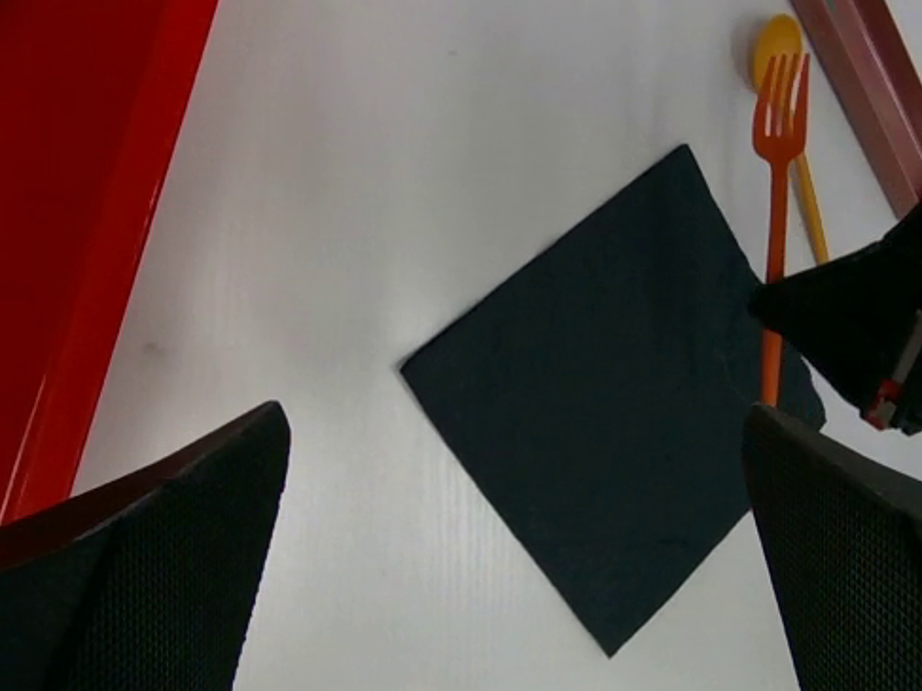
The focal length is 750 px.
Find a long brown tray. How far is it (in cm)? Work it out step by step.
Position in the image: (860, 44)
Opposite edges: (819, 61), (895, 29)
Apparent span = √((895 − 819)² + (61 − 29)²) = 82 px
Actual span ≈ 5.1 cm
Distance from the camera = focal length × actual span / apparent span = 750 × 5.1 / 82 = 46.6 cm
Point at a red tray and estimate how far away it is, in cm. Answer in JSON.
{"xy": [53, 159], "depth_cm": 26.8}
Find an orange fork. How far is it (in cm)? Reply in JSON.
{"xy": [777, 235], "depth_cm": 40.2}
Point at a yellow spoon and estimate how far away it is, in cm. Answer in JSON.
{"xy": [780, 36], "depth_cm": 41.0}
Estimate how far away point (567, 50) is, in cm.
36.5
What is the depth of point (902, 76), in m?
0.452
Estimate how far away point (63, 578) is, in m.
0.077
